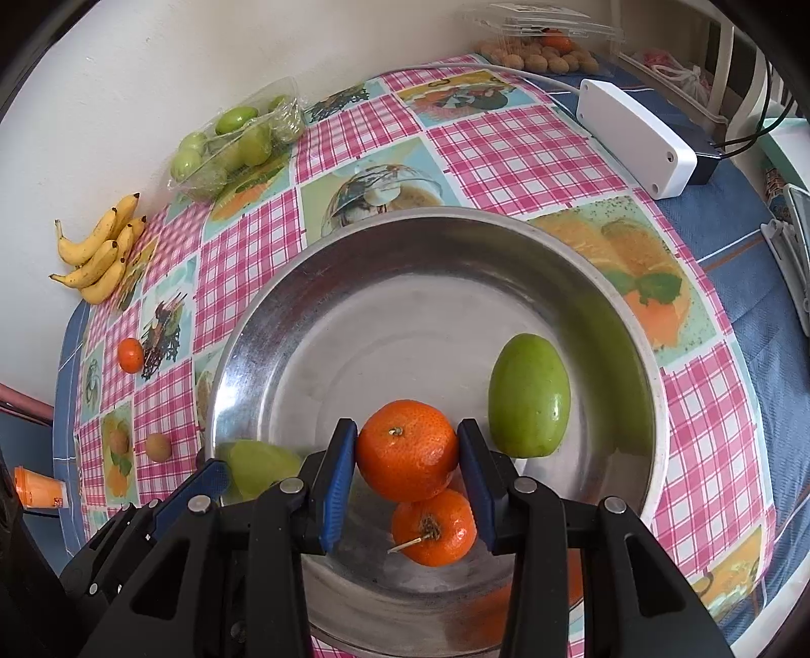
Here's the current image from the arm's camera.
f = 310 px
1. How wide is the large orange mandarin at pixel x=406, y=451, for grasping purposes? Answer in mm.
Around 37 mm, I'd say.
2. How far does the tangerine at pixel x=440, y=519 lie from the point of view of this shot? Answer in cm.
The tangerine at pixel x=440, y=519 sits about 11 cm away.
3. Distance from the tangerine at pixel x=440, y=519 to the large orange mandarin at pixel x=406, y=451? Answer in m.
Approximately 0.04 m.
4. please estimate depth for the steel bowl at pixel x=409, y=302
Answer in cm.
Close to 18 cm.
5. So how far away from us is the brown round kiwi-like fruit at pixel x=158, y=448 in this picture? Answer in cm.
The depth is 19 cm.
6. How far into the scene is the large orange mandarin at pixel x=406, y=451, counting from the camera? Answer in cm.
10 cm from the camera.
